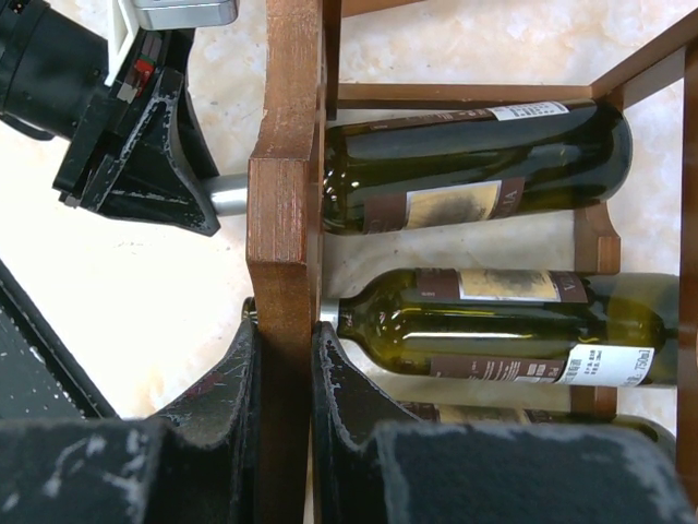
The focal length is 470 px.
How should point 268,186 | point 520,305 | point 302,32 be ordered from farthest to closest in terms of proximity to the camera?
1. point 520,305
2. point 302,32
3. point 268,186

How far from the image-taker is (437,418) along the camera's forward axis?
31.6 cm

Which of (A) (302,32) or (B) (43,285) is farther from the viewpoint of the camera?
(B) (43,285)

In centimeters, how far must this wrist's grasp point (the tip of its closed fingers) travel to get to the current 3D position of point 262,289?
3.3

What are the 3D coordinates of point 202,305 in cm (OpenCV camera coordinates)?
(-11.9, 3.5, 37.0)

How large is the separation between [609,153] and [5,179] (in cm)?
44.8

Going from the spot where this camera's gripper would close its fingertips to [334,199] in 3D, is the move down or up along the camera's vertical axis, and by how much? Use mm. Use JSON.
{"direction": "up", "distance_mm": 60}

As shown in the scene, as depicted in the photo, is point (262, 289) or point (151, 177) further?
point (151, 177)

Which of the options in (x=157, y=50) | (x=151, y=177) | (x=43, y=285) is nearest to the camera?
(x=157, y=50)

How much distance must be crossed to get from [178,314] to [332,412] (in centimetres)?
32.0

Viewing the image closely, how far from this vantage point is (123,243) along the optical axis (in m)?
0.37

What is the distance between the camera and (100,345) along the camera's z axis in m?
0.37

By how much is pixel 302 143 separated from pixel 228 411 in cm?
6.9

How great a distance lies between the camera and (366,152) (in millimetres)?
286

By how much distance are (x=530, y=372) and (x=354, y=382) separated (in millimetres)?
234

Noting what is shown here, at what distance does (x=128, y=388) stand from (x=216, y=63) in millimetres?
273

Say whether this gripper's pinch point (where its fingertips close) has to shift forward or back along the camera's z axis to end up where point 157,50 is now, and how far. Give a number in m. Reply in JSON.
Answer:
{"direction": "forward", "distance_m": 0.067}

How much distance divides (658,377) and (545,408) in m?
0.08

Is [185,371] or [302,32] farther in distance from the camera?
[185,371]

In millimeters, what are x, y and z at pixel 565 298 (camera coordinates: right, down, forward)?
(130, 22, 299)

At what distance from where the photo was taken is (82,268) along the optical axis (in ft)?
1.20

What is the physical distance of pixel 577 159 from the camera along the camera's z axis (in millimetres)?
300

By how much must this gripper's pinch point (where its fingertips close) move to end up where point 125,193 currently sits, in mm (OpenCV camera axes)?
(-112, -61, 116)

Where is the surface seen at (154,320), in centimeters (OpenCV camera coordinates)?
(-15.8, 4.7, 36.9)

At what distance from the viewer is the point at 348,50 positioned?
37.8cm

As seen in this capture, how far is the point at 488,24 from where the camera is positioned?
1.261 ft

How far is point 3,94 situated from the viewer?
0.20 meters
